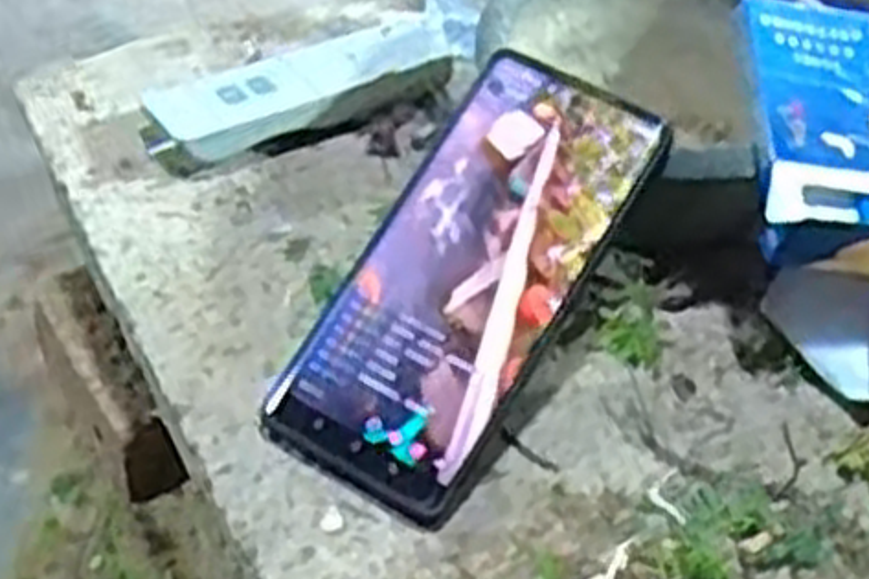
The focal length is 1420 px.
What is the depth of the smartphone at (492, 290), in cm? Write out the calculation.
Edge pixels: (581, 80), (347, 487)
Real size across the line of sight ≈ 16.8 cm
Size in pixels = sqrt((581 - 347)^2 + (487 - 80)^2) = 469 px
Distance from the camera = focal length * real size / size in pixels = 1420 * 16.8 / 469 = 50.9 cm
